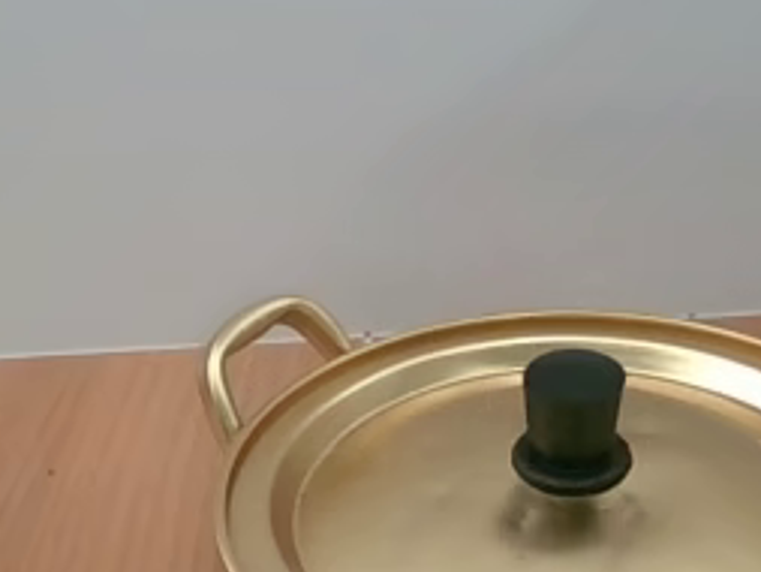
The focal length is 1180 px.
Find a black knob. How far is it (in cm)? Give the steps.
Pixel: (573, 425)
Endpoints: (571, 350), (571, 495)
Apparent size = 495 - 350 = 145 px
Real size ~ 3.3 cm
Distance = focal length * real size / apparent size = 1180 * 3.3 / 145 = 26.9 cm
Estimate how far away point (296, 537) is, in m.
0.271
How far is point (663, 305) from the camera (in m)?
0.500
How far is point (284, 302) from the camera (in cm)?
33.9
